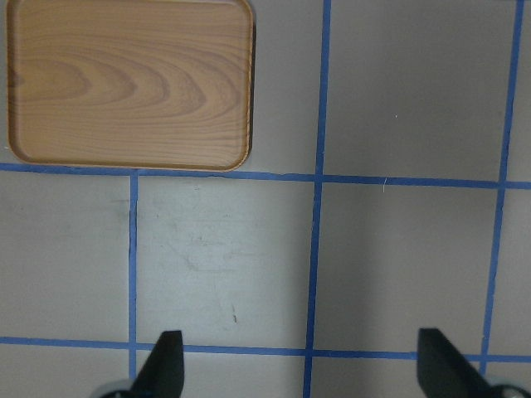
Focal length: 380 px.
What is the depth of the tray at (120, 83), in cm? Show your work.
Actual size ≈ 30.7 cm
Edges: (8, 85), (250, 85)
Size in the image = 250 − 8 = 242 px
Depth = focal length × actual size ÷ size in the image = 380 × 30.7 ÷ 242 = 48.2 cm
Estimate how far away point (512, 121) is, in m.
0.498
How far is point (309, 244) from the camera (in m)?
0.512
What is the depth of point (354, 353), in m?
0.527
